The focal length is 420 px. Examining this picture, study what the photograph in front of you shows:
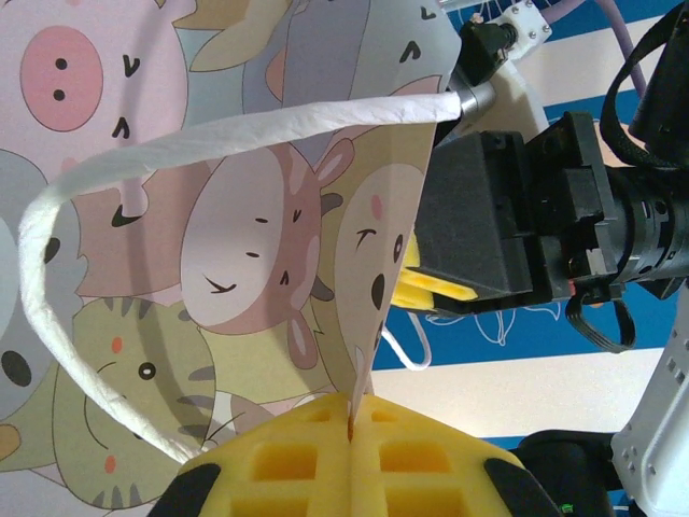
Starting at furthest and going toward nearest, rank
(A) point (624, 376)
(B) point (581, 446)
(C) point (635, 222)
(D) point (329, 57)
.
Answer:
(A) point (624, 376)
(B) point (581, 446)
(C) point (635, 222)
(D) point (329, 57)

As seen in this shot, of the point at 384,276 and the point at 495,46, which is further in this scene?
the point at 495,46

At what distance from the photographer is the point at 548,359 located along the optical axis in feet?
2.04

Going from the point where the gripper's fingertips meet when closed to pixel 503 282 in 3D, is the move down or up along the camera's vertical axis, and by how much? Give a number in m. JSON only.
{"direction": "up", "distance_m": 0.027}

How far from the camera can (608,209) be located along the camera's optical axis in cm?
14.4

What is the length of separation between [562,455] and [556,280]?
0.27 meters

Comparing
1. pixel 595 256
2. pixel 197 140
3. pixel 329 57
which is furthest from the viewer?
pixel 595 256

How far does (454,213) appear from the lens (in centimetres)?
14.2

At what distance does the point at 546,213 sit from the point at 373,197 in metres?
0.08

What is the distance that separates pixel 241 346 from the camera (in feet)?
0.43

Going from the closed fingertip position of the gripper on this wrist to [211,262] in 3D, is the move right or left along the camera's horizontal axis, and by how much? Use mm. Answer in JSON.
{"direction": "left", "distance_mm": 44}

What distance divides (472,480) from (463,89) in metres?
0.17

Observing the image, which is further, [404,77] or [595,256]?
[595,256]

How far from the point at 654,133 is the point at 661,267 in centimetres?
6.0

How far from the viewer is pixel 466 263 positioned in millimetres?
139

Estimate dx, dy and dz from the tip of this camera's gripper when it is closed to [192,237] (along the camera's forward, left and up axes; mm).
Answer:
(40, 50, 41)

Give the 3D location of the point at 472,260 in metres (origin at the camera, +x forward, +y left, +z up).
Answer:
(0.140, -0.042, -0.001)

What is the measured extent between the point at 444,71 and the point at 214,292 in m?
0.09

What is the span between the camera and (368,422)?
0.08m

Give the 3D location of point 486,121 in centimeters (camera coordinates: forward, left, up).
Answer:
(19.5, -6.5, 6.3)

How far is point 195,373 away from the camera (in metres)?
0.13

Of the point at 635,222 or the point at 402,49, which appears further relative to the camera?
the point at 635,222

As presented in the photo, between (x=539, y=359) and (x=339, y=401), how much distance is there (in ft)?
2.06

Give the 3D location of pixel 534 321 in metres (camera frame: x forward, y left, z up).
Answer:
(0.638, -0.287, -0.096)

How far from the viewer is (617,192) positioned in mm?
177

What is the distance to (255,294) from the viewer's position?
0.432 feet

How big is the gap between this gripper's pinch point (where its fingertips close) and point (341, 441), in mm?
24
